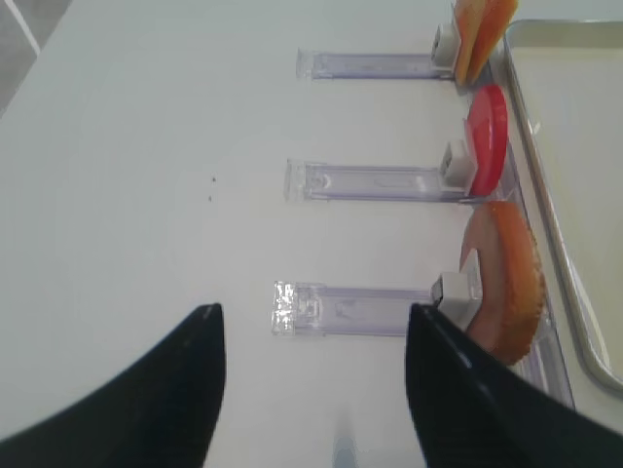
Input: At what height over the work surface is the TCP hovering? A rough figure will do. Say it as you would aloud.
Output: twenty centimetres
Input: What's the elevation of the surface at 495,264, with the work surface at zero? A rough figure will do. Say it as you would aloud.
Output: eight centimetres
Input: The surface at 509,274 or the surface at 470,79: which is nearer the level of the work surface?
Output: the surface at 470,79
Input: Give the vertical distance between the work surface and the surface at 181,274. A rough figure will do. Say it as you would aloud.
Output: zero centimetres
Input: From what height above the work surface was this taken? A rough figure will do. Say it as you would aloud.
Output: thirty-two centimetres
